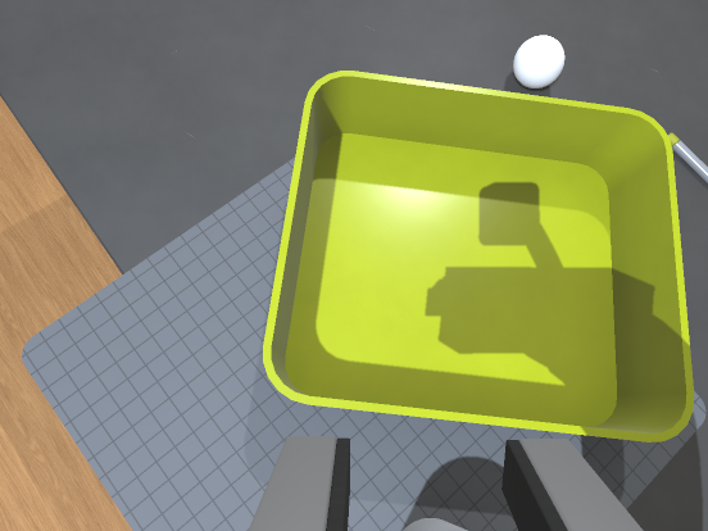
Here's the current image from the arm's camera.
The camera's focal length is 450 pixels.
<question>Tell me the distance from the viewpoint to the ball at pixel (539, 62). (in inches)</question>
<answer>13.9 inches</answer>
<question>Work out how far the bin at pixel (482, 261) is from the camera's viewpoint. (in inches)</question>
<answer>13.2 inches</answer>
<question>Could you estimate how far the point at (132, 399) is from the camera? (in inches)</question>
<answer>11.9 inches</answer>
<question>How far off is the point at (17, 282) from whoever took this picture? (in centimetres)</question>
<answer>112.9 centimetres</answer>
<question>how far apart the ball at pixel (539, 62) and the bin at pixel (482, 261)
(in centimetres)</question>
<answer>16.5 centimetres</answer>
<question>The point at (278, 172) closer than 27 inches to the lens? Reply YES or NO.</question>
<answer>YES</answer>
